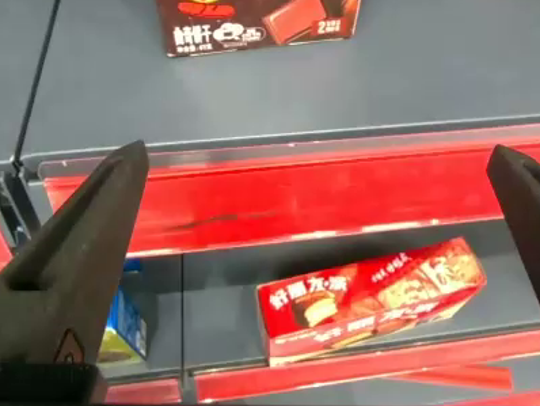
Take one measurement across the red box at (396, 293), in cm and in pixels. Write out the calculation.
Real size ≈ 24.2 cm
Edges: (265, 327), (483, 272)
Size in the image = sqrt((483 - 265)^2 + (327 - 272)^2) = 225 px
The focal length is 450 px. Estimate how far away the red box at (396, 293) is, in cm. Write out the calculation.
Depth = focal length * real size / size in the image = 450 * 24.2 / 225 = 48.4 cm
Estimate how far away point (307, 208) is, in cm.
19.7
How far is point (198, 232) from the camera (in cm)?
19.6
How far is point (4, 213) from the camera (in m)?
0.186
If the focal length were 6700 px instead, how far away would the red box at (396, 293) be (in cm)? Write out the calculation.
Depth = focal length * real size / size in the image = 6700 * 24.2 / 225 = 720.6 cm
